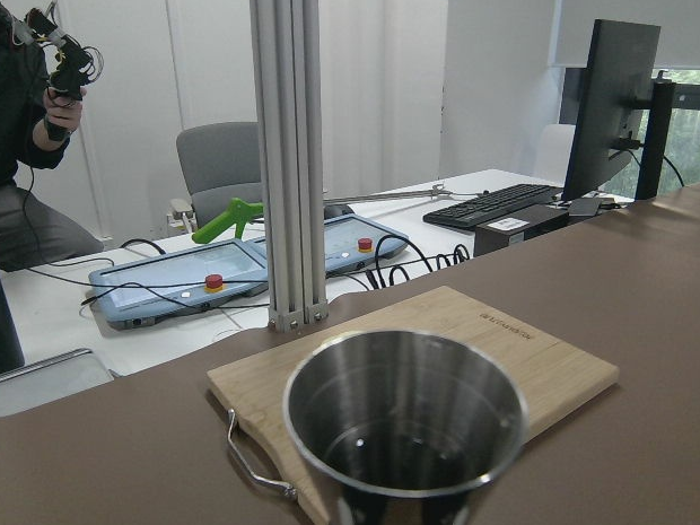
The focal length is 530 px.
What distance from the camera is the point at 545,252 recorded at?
0.830 meters

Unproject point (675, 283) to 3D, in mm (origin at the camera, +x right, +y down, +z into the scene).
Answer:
(447, 29, 719)

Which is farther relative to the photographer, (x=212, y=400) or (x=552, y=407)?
(x=212, y=400)

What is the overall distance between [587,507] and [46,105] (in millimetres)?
1124

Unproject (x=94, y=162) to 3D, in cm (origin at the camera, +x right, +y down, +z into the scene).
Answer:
(-107.9, -42.4, 221.4)

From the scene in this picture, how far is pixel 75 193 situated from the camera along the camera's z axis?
87.20 inches

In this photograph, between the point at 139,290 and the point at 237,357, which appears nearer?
the point at 237,357

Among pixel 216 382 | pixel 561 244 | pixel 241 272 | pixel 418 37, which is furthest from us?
pixel 418 37

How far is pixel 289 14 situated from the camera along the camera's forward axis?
1.636ft

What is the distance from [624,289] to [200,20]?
2186mm

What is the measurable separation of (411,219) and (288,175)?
812 mm

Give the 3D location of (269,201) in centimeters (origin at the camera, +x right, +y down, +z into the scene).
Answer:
(-8.6, -6.5, 55.7)

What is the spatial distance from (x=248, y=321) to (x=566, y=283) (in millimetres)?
484

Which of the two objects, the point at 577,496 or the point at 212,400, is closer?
the point at 577,496

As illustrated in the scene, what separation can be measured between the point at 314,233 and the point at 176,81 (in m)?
2.024

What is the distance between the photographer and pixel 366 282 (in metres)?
0.971

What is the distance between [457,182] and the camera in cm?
168.2

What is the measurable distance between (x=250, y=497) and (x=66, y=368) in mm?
398

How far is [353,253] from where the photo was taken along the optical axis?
41.22 inches

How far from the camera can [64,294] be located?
0.960 meters

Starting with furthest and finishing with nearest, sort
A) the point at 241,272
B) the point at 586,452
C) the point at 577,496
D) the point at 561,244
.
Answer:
the point at 241,272
the point at 561,244
the point at 586,452
the point at 577,496

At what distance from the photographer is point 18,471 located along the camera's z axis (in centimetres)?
41.8

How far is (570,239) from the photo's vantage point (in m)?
0.882
